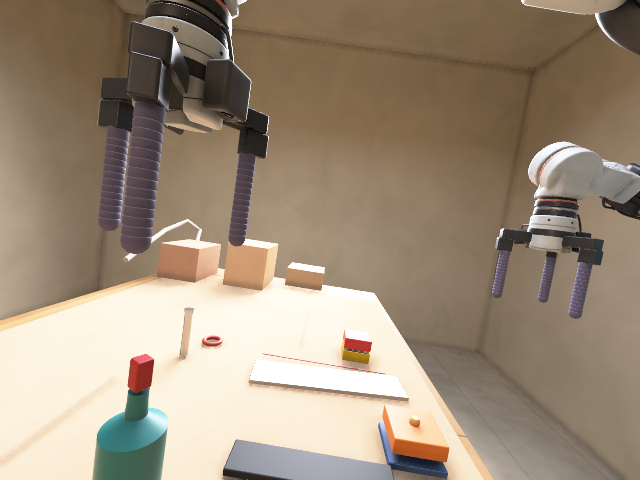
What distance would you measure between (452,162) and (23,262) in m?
3.76

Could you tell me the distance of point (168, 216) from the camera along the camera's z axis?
2.92 meters

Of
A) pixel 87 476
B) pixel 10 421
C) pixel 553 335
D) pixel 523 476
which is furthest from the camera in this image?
pixel 553 335

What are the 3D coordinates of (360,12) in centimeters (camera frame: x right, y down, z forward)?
(32.9, -184.6, 232.7)

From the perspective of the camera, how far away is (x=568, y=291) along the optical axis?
198.7cm

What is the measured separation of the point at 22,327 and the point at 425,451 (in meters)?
0.84

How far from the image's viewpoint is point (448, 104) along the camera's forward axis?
2775 millimetres

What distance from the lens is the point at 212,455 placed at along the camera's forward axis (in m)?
0.38

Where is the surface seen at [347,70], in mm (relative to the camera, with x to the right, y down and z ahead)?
(267, -1645, 2782)

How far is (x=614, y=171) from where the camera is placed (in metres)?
0.55

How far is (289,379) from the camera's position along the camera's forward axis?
573 millimetres

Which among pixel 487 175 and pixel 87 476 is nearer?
pixel 87 476

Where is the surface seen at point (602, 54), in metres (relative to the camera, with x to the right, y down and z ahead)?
(1.982, -1.302, 2.012)

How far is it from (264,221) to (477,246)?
2.14 metres

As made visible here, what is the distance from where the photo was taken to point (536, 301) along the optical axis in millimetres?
2261

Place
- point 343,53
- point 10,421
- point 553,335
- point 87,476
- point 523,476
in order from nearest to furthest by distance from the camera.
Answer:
point 87,476 < point 10,421 < point 523,476 < point 553,335 < point 343,53

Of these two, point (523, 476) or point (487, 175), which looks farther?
point (487, 175)

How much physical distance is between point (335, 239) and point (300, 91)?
1.49 m

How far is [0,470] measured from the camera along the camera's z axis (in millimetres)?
321

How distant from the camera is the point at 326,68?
278.7cm

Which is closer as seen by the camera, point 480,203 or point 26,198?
point 26,198

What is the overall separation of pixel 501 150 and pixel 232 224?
322.7 centimetres

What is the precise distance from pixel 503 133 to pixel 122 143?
10.911 feet
